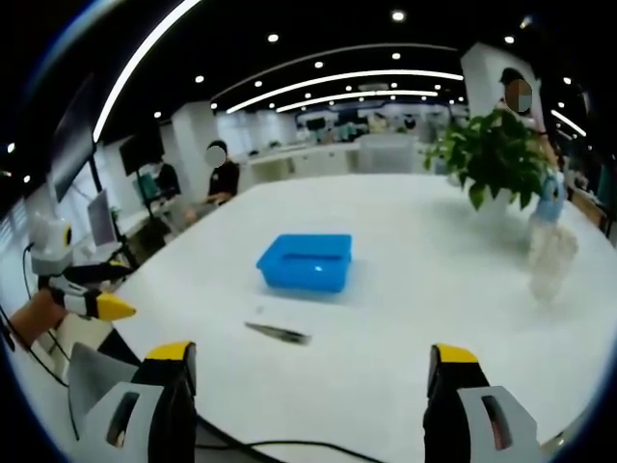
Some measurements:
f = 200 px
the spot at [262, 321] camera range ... 32.7 centimetres.
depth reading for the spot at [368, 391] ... 19.8 centimetres.
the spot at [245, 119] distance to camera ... 430.2 centimetres.
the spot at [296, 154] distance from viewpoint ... 254.3 centimetres.
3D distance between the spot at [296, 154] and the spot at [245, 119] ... 305.4 centimetres.
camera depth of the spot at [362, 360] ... 23.8 centimetres.
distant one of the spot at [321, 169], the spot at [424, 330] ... The spot at [321, 169].
